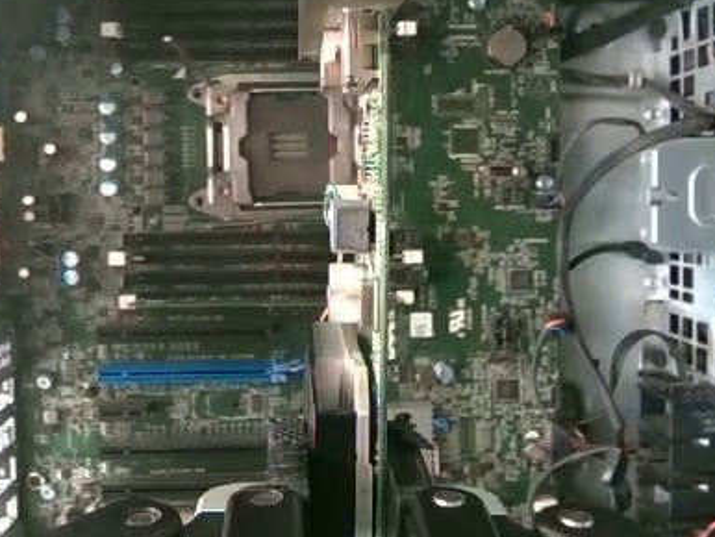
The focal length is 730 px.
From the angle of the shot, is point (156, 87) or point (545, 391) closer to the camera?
point (156, 87)

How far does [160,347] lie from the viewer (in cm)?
37.8

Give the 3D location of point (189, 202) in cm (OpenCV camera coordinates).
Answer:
(-8.7, -3.4, 37.2)

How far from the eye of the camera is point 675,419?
13.03 inches

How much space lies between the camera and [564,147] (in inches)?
15.65

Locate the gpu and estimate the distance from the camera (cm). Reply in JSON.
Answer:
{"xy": [349, 399], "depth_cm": 13.7}

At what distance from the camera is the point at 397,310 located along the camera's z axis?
15.33 inches

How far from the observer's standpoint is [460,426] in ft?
1.307

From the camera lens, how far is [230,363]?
1.249ft

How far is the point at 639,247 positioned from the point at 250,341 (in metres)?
0.217

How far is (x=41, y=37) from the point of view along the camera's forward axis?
35.7cm

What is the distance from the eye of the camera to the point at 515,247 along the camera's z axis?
1.286 feet

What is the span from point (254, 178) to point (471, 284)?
127 mm

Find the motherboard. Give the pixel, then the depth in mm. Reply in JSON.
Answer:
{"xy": [480, 232], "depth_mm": 390}

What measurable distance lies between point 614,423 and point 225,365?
198 millimetres

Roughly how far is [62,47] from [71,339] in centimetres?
15.2

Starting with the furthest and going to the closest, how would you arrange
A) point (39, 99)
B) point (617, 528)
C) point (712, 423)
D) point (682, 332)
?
point (682, 332), point (39, 99), point (712, 423), point (617, 528)

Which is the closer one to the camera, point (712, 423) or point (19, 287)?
point (712, 423)

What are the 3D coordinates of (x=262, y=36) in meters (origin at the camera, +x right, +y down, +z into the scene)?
(-0.049, -0.120, 0.367)
